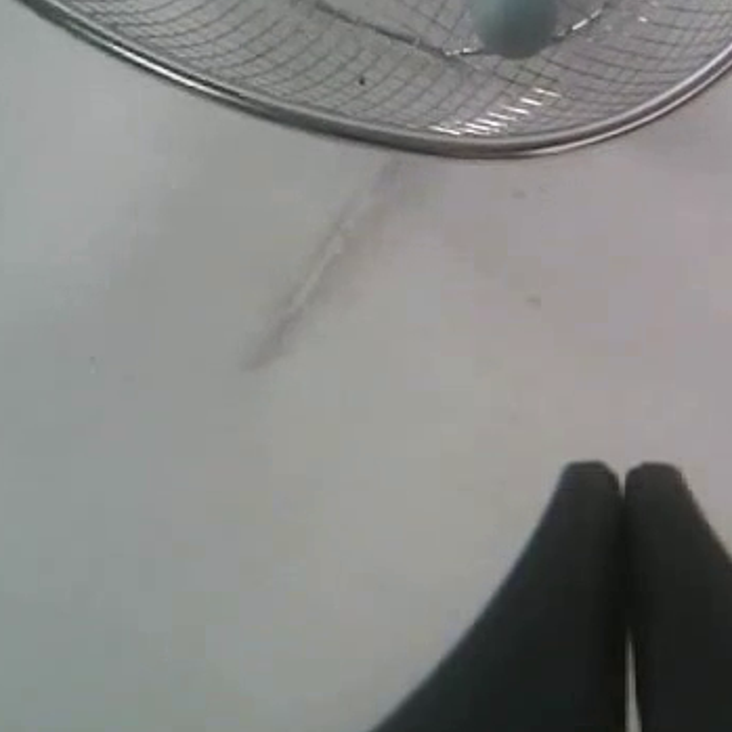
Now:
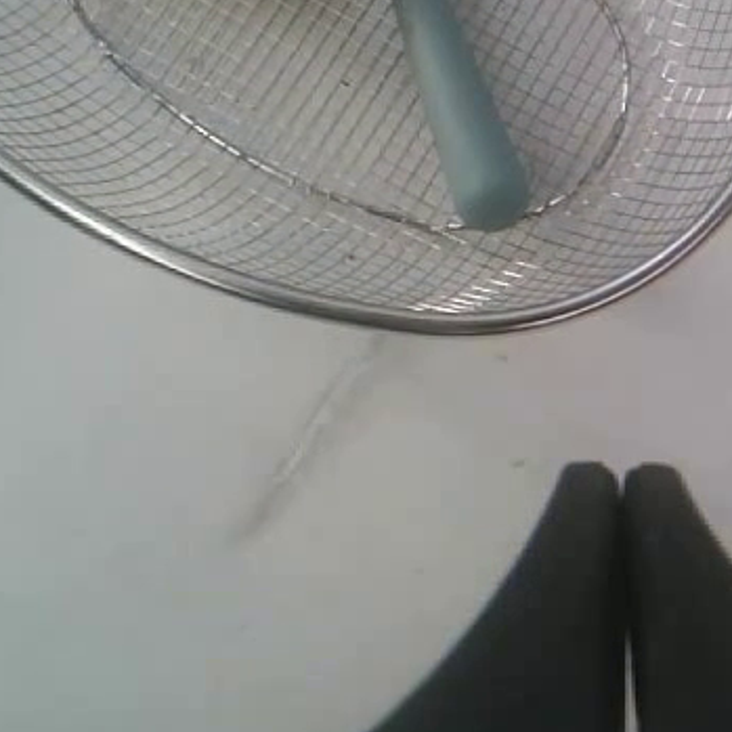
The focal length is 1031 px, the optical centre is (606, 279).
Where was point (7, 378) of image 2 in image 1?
[8, 198]
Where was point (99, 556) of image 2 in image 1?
[111, 380]
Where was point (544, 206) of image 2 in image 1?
[566, 31]
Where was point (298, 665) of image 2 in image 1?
[315, 490]
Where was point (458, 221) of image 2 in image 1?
[475, 44]
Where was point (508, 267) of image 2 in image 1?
[527, 94]
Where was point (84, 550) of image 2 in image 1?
[96, 373]
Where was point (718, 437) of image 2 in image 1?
out of view
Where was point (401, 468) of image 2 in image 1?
[416, 300]
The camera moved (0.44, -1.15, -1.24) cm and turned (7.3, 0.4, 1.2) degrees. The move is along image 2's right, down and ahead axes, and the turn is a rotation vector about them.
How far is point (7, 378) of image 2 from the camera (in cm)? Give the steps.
Same point in image 1: (8, 198)
Lens distortion: too large to triangulate
Depth by eye ~ 33.3 cm
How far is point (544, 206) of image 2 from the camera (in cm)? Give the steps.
Same point in image 1: (566, 31)
Lens distortion: small
Without the rotation = (566, 31) rotated by (-7.3, -0.4, -1.2) degrees = (556, 167)
Shift in y = 167 - 206 = -39 px
Pixels from centre = 167 - 279 = -112 px
Depth = (focal length * move down - pixels from centre * move ahead) / shift = (1031 * (-1.15) - (-112) * (-1.24)) / (-39) = (-1185.65 - 138.88) / (-39) = -1324.53 / (-39) = 34.0 cm
